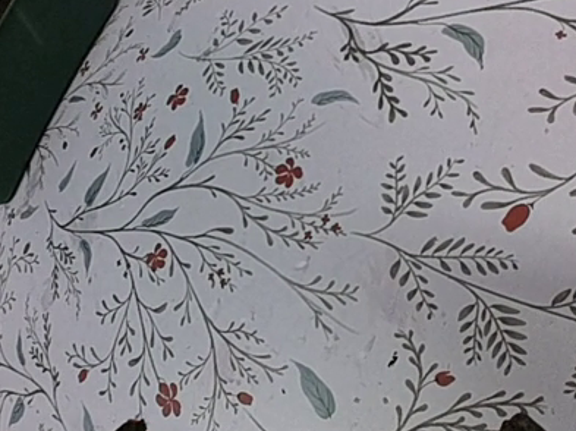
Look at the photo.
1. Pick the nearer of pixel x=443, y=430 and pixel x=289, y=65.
pixel x=443, y=430
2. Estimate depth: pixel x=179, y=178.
10.4 in
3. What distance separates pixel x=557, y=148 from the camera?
6.1 in
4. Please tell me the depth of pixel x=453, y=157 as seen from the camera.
7.0 in
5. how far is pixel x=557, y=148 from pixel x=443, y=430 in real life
4.1 in
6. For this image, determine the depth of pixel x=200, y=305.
9.1 in
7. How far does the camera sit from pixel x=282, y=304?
8.0 in
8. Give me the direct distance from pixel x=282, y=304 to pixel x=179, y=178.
3.9 in
